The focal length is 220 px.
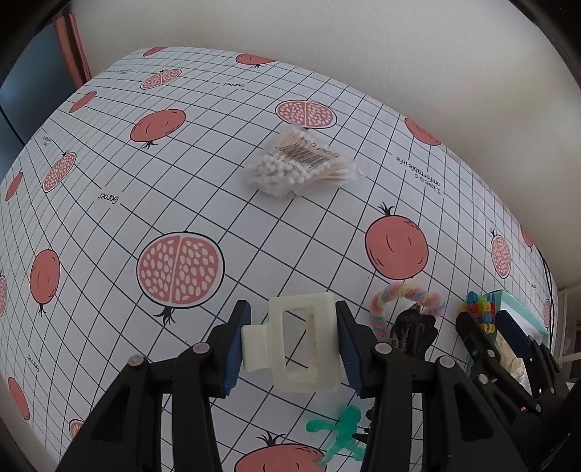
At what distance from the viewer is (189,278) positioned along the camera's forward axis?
14.9cm

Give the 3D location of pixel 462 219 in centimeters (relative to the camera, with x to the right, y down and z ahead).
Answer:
(20.7, -3.7, 20.7)

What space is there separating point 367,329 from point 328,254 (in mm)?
89

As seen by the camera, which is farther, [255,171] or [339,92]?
[339,92]

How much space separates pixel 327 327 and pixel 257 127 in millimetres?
202

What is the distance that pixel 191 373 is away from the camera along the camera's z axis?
6.1 centimetres

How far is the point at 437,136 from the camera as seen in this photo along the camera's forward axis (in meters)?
0.29

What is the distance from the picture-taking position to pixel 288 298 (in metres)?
0.11

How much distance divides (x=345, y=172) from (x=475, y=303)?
18.3 centimetres

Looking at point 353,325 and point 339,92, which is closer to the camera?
point 353,325

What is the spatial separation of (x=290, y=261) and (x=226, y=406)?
0.12m

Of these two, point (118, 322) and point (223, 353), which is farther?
point (118, 322)

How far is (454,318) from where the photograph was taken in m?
0.17

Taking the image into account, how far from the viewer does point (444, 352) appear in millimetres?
154

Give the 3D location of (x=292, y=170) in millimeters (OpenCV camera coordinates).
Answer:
(2, -56, 148)

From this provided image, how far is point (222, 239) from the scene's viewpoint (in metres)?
0.16

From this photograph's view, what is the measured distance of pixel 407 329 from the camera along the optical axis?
0.13 metres

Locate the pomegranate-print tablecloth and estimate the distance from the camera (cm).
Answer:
[182,189], 17.2 cm
